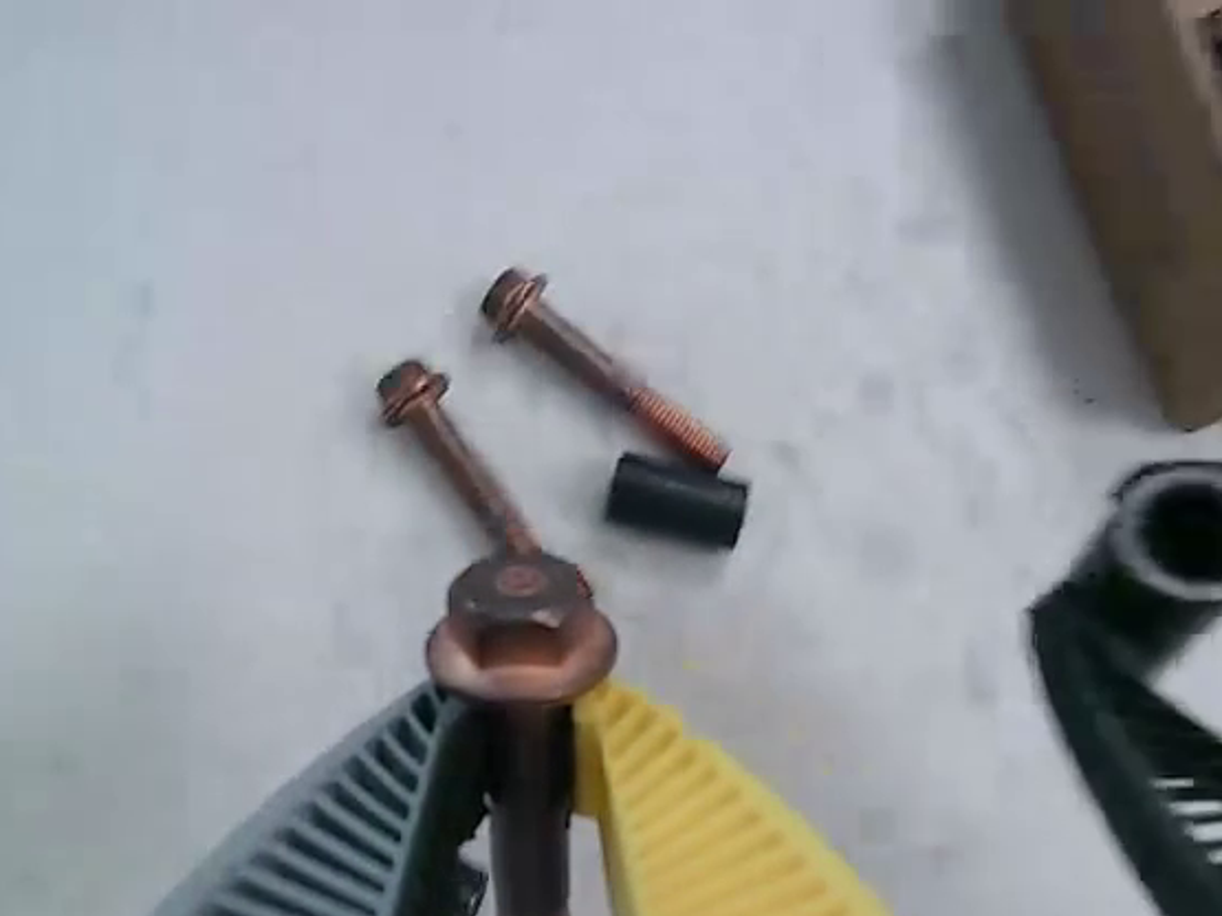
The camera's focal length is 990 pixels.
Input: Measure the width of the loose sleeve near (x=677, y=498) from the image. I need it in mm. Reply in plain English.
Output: For the loose sleeve near (x=677, y=498), the width is 18 millimeters.
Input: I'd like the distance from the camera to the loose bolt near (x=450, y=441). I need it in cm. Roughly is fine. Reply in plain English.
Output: From where the picture was taken, the loose bolt near (x=450, y=441) is about 25 centimeters away.
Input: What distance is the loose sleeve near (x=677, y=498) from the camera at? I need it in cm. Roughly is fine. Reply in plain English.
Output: From the lens, the loose sleeve near (x=677, y=498) is about 24 centimeters away.
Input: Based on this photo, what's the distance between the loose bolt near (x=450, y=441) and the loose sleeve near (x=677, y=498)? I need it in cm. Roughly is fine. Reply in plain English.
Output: Going straight from the loose bolt near (x=450, y=441) to the loose sleeve near (x=677, y=498) covers 6 centimeters.
